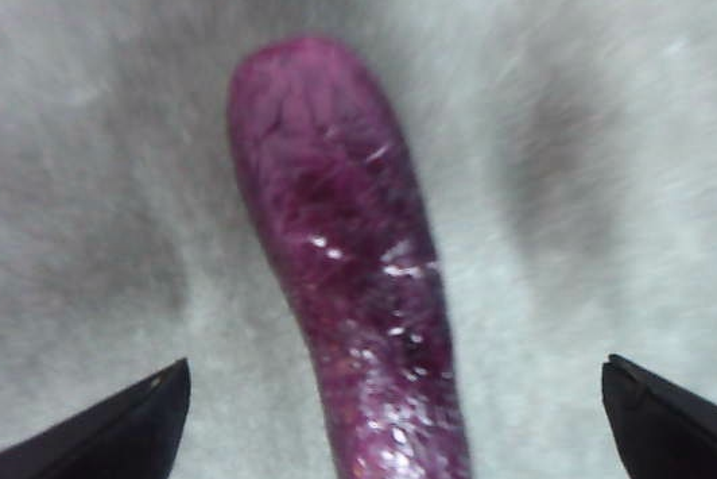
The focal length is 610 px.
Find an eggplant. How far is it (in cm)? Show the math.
Pixel: (363, 320)
Edges: (303, 332), (442, 288)
Size in the image = sqrt((442 - 303)^2 + (332 - 288)^2) = 146 px
True size: about 3.2 cm
Distance from the camera = focal length * true size / size in the image = 610 * 3.2 / 146 = 13.4 cm
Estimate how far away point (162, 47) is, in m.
0.150
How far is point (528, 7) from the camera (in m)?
0.166
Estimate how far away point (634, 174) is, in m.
0.174
